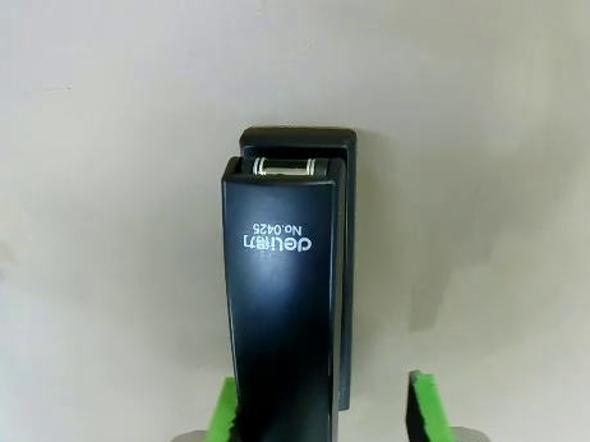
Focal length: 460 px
### depth of pixel (402, 247)
Report lengths in mm. Just the number.
144

### If you measured from the camera, how much farther would pixel (203, 293) be than pixel (281, 148) (mm)? Just the number.
46

### distance camera pixel (97, 176)
Report lengths in mm. Just the number.
150

### what is distance between pixel (183, 124) and pixel (416, 78)
Report lengths in mm. Just the number.
69

### Checking: how far is pixel (281, 148) from pixel (203, 293) (mm)? Just the number.
72

### Distance of pixel (183, 124) from the lens (mm)? Just the number.
136

### What's the distance from my viewpoint to pixel (577, 207) (mm)? Just the number.
126

